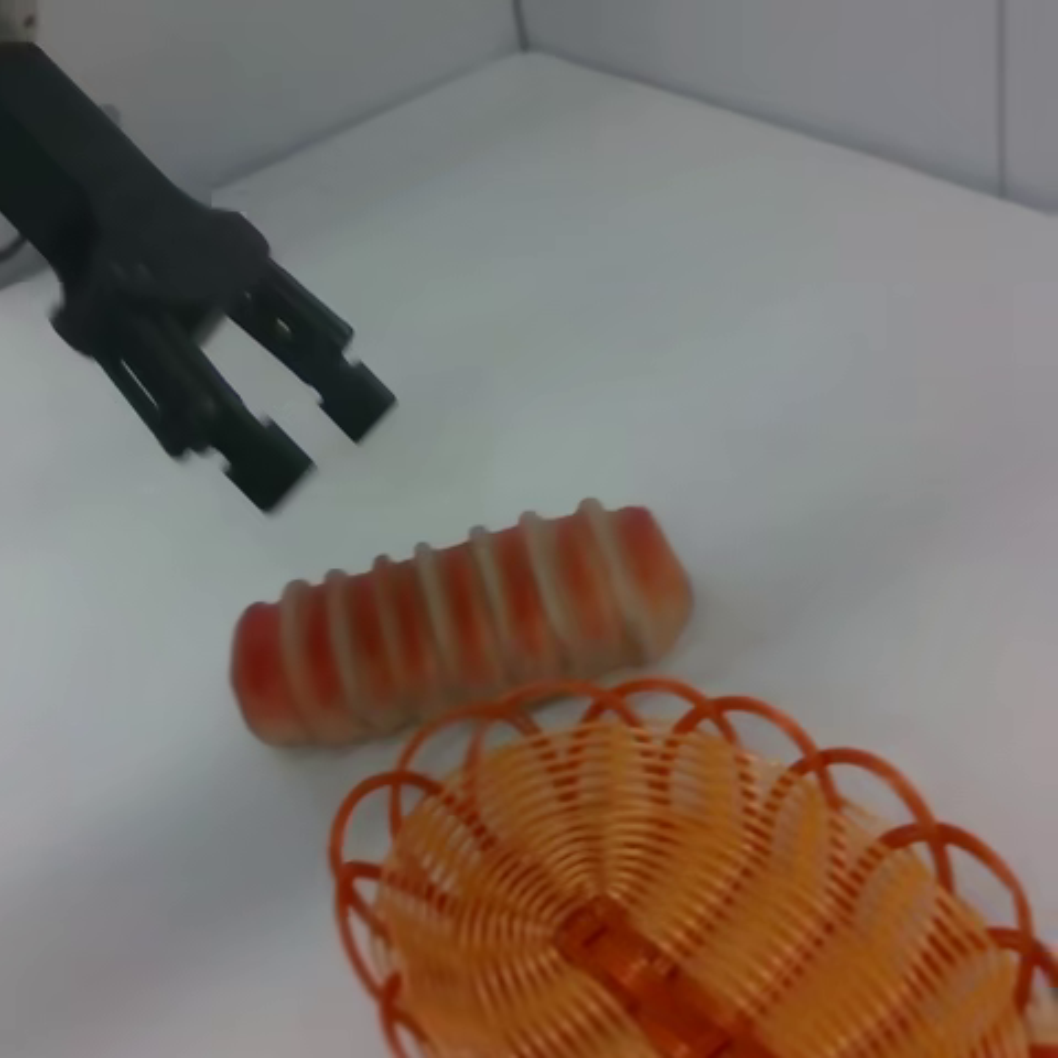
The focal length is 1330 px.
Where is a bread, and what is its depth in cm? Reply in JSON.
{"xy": [463, 620], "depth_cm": 46.3}
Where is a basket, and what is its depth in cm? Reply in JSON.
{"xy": [684, 904], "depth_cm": 38.2}
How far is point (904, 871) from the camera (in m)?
0.36
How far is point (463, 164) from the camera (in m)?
0.88
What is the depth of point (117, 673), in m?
0.58
